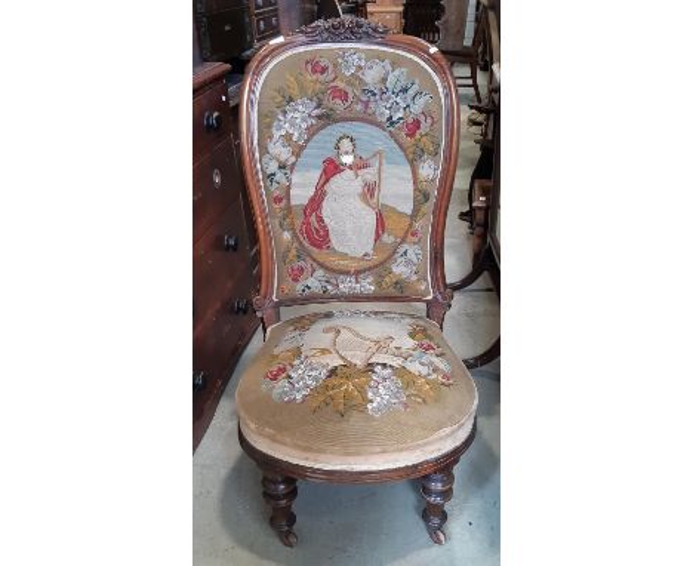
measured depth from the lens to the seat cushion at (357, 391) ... 1.93 m
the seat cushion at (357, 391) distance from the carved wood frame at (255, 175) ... 0.56 m
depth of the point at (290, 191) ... 2.14 m
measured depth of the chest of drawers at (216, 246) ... 2.56 m
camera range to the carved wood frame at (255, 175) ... 2.12 m
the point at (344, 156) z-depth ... 2.11 m
